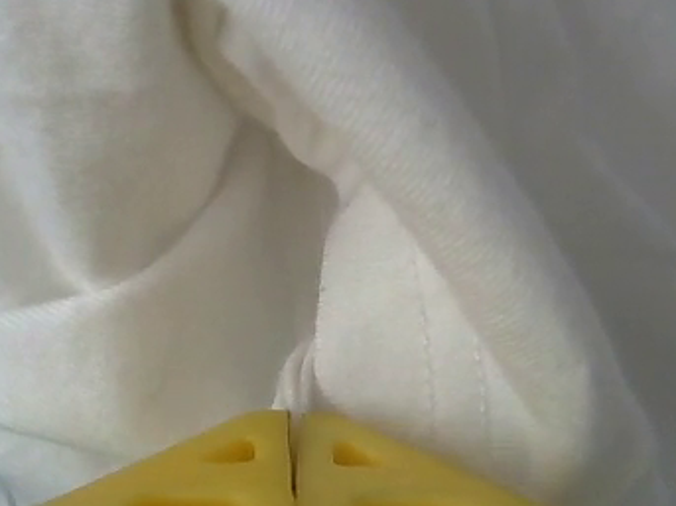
Which is farther out, the spot at pixel (87, 475) or the spot at pixel (550, 365)? The spot at pixel (87, 475).
Could you check if the spot at pixel (125, 30) is closer to the camera than 17 centimeters? Answer yes or no. Yes.
How far are the spot at pixel (125, 30) and the spot at pixel (2, 38) from each other? ~1.2 centimeters.
Which one's further back, the spot at pixel (2, 38) or the spot at pixel (643, 138)? The spot at pixel (643, 138).
depth from camera for the spot at pixel (229, 46) ~8.4 centimeters.
Let me know the depth of the spot at pixel (166, 28). ~8.0 centimeters.
How far does the spot at pixel (87, 475) sit from the spot at pixel (229, 46)? ~6.1 centimeters.
